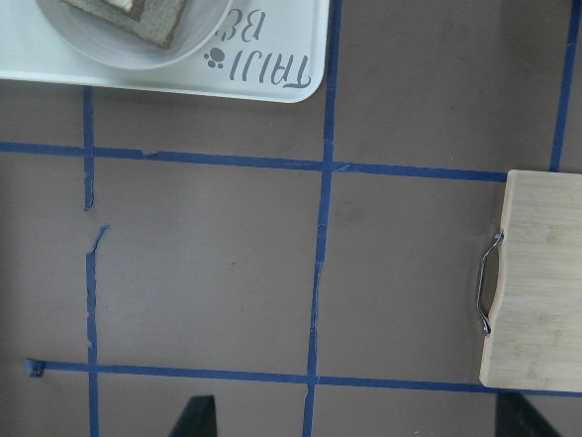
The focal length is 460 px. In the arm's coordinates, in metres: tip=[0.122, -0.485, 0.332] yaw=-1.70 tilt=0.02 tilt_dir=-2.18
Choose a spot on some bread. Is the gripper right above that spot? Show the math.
Bread: pixel (156, 24)
Where the gripper would land: (326, 255)
Error right in the picture: about -0.153 m
Error up in the picture: about 0.225 m
Picture right, in the arm's axes = (cos(yaw), sin(yaw)) = (cos(-1.70), sin(-1.70)) = (-0.129, -0.992)
Picture up, in the arm's axes = (-sin(yaw), cos(yaw)) = (0.992, -0.129)
Move = error right * picture right + error up * picture up = -0.153 * (-0.129, -0.992) + 0.225 * (0.992, -0.129) = (0.243, 0.123) m
Target = tip + move = (0.122, -0.485) + (0.243, 0.123) = (0.365, -0.362) m
Length of the move = sqrt(0.243^2 + 0.123^2) = 0.272 m
Lined up (within 0.02 m)? 0.272 >= 0.02, so no
